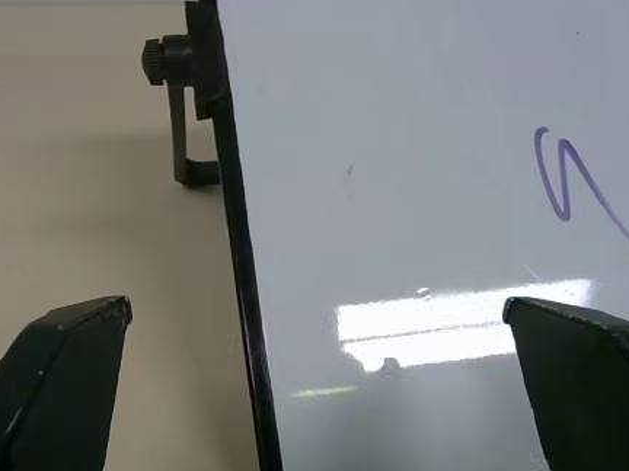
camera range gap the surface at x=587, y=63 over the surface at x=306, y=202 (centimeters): 3.1
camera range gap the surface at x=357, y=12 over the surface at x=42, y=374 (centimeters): 11.1
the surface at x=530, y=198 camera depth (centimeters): 16.5
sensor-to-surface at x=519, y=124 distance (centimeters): 17.3
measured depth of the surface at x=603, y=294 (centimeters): 15.7
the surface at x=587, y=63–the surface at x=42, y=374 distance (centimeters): 17.9
